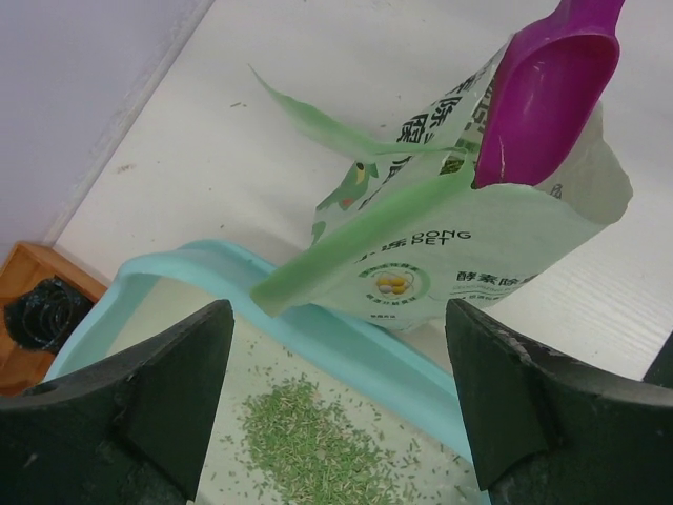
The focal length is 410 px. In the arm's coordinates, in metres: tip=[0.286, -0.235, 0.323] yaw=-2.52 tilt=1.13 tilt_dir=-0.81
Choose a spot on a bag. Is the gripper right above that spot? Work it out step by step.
Bag: pixel (386, 236)
Spot straight below the gripper: (410, 328)
Gap right in the picture ≈ 0.015 m, ignoring height (the point only appears left of the landing spot because of the viewpoint)
Gap up in the picture ≈ 0.030 m
Picture right, in the arm's axes = (cos(yaw), sin(yaw)) = (cos(-2.52), sin(-2.52)) = (-0.813, -0.582)
Picture up, in the arm's axes = (-sin(yaw), cos(yaw)) = (0.582, -0.813)
Move = gap right * picture right + gap up * picture up = 0.015 * (-0.813, -0.582) + 0.030 * (0.582, -0.813) = (0.005, -0.033) m
New position = tip + move = (0.286, -0.235) + (0.005, -0.033) = (0.291, -0.268) m
Distance to move = sqrt(0.005^2 + (-0.033)^2) = 0.033 m
Lined up (within 0.02 m)? 0.033 >= 0.02, so no
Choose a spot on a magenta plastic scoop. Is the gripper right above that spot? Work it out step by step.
Magenta plastic scoop: pixel (557, 67)
Spot straight below the gripper: (410, 328)
Gap right in the picture ≈ 0.103 m
Gap up in the picture ≈ 0.129 m
Picture right, in the arm's axes = (cos(yaw), sin(yaw)) = (cos(-2.52), sin(-2.52)) = (-0.813, -0.582)
Picture up, in the arm's axes = (-sin(yaw), cos(yaw)) = (0.582, -0.813)
Move = gap right * picture right + gap up * picture up = 0.103 * (-0.813, -0.582) + 0.129 * (0.582, -0.813) = (-0.009, -0.165) m
New position = tip + move = (0.286, -0.235) + (-0.009, -0.165) = (0.277, -0.400) m
Distance to move = sqrt((-0.009)^2 + (-0.165)^2) = 0.165 m
Lined up (within 0.02 m)? 0.165 >= 0.02, so no
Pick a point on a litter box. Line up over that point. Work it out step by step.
Litter box: pixel (355, 362)
Spot straight below the gripper: (410, 328)
Gap right in the picture ≈ -0.037 m
Gap up in the picture ≈ -0.025 m
Picture right, in the arm's axes = (cos(yaw), sin(yaw)) = (cos(-2.52), sin(-2.52)) = (-0.813, -0.582)
Picture up, in the arm's axes = (-sin(yaw), cos(yaw)) = (0.582, -0.813)
Move = gap right * picture right + gap up * picture up = -0.037 * (-0.813, -0.582) + (-0.025) * (0.582, -0.813) = (0.016, 0.042) m
New position = tip + move = (0.286, -0.235) + (0.016, 0.042) = (0.302, -0.193) m
Distance to move = sqrt(0.016^2 + 0.042^2) = 0.045 m
Lined up already (within 0.02 m)? 0.045 >= 0.02, so no
